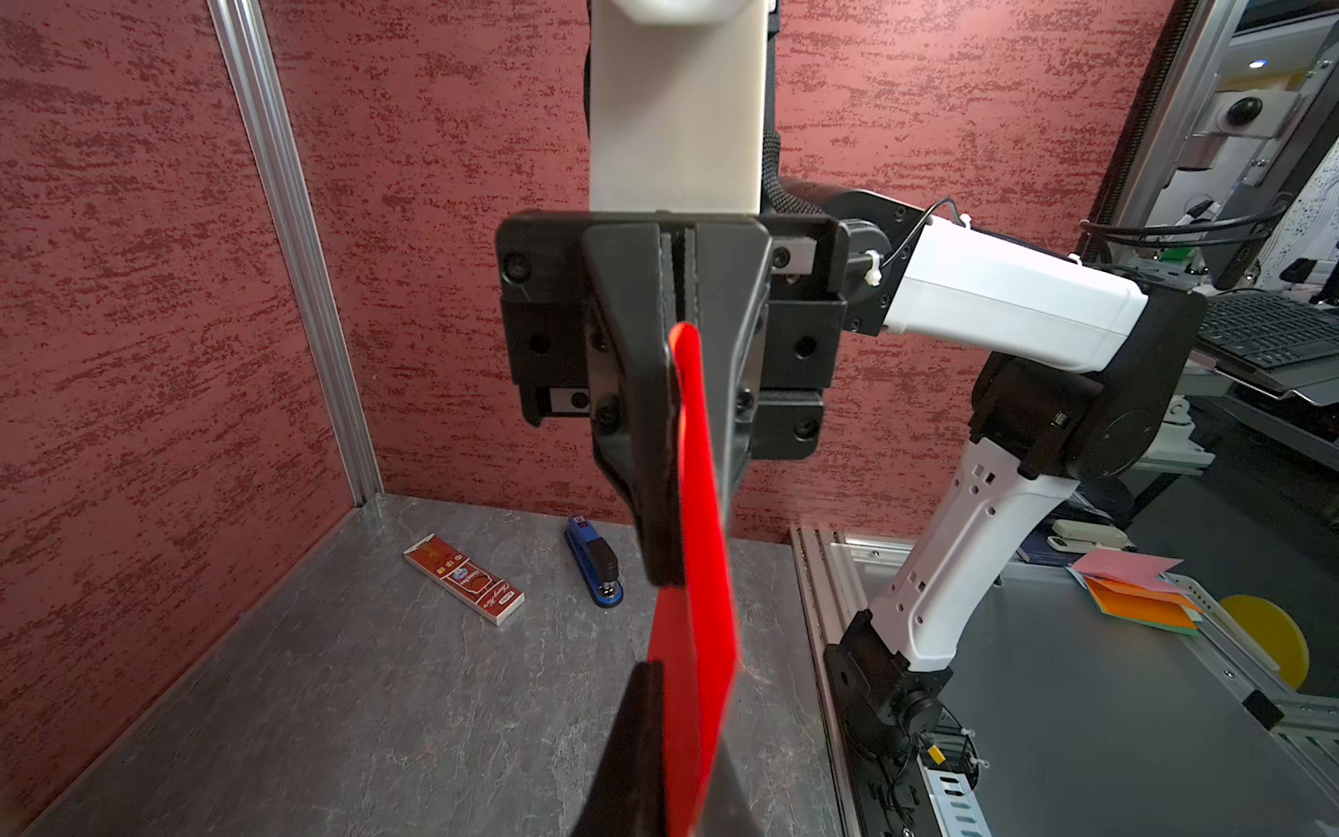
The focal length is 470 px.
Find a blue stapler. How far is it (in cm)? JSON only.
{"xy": [596, 570], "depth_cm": 64.4}
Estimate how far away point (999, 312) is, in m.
0.273
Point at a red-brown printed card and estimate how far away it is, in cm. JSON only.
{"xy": [464, 579], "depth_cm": 64.6}
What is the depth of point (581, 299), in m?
0.132
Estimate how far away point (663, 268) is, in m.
0.113
